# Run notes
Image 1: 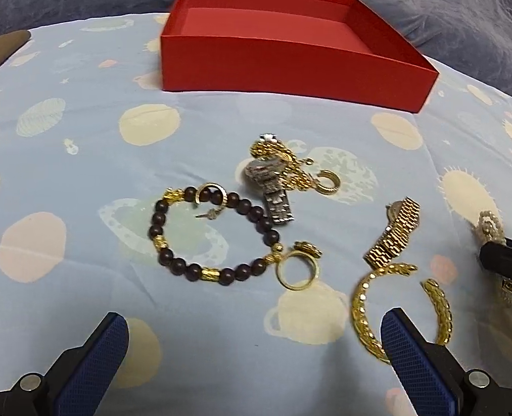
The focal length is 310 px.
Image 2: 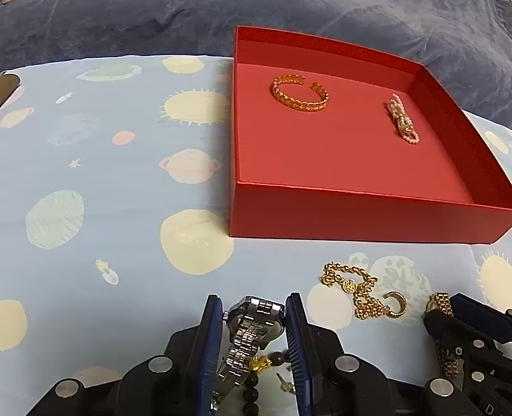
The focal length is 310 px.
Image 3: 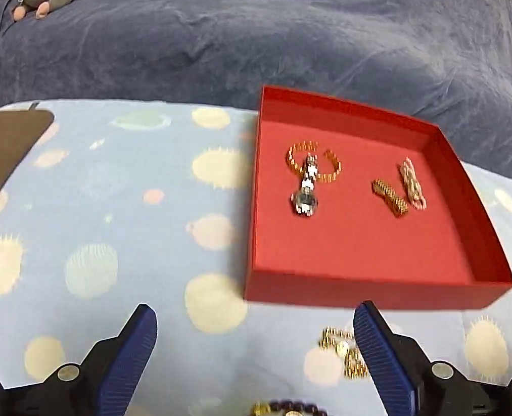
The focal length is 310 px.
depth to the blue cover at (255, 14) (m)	0.717
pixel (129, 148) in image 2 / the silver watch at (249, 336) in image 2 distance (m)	0.178
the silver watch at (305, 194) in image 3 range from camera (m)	0.293
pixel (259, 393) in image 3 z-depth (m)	0.177
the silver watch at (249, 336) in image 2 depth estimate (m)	0.117
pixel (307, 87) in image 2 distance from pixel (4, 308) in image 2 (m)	0.341
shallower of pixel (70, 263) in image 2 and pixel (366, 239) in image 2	pixel (70, 263) in image 2
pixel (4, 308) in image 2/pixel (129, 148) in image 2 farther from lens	pixel (129, 148) in image 2
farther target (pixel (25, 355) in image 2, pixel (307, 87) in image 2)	pixel (307, 87) in image 2
